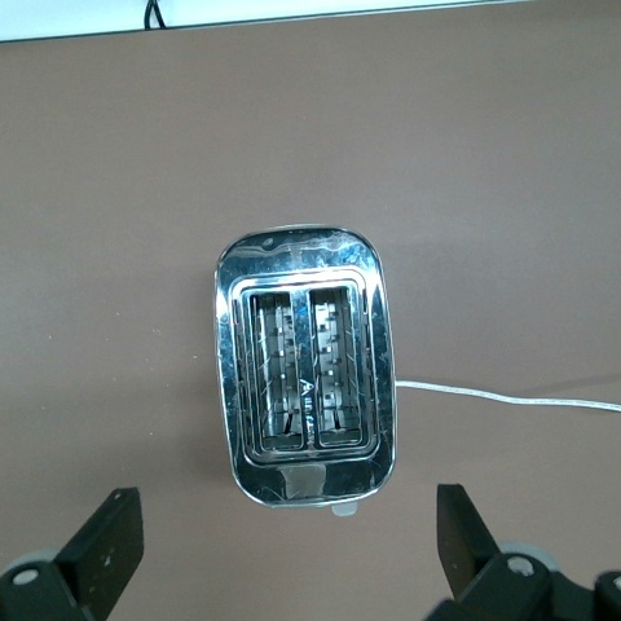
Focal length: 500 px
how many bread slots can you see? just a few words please two slots
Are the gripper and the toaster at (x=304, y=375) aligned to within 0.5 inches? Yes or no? No.
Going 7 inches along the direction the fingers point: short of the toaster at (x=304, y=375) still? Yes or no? Yes.
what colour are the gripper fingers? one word black
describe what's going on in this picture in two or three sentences a shiny metal toaster with a pale cord running off to the right sits on a plain brownish surface, seen from above. two black gripper fingers poke in at the bottom corners, and there's a bright strip with a bit of dark cable along the top edge.
